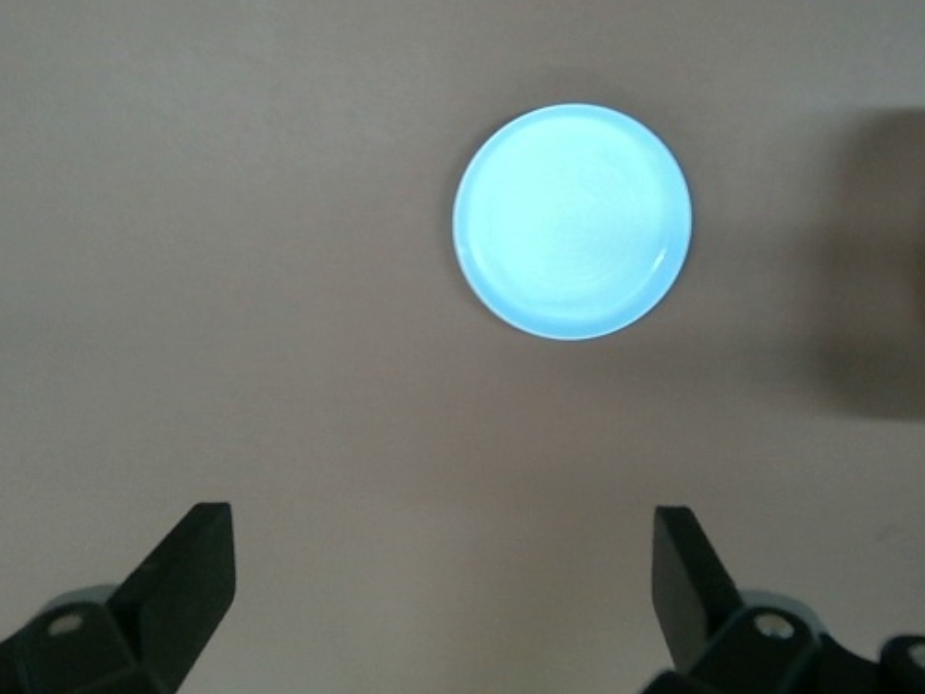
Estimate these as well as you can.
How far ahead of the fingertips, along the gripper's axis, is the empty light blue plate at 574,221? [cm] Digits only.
42.0
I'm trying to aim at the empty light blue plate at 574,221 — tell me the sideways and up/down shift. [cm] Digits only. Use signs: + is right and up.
[+8.0, +7.0]
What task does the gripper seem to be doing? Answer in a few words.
Approaching a plate
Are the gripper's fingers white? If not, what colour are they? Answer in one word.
Black
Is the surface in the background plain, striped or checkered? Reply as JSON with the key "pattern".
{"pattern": "plain"}
